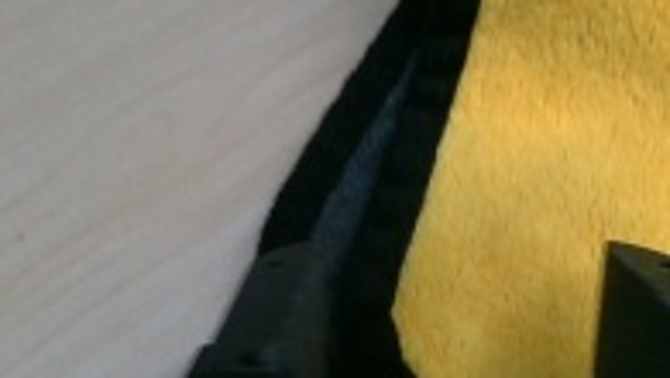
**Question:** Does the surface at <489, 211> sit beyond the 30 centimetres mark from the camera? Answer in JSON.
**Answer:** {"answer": false}

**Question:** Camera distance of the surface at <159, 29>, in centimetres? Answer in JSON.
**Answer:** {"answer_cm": 18.3}

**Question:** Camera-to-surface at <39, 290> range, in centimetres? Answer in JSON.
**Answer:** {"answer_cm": 14.4}

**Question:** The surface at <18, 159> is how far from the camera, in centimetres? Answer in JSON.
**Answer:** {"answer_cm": 16.3}

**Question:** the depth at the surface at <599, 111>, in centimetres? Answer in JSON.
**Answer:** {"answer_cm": 13.3}

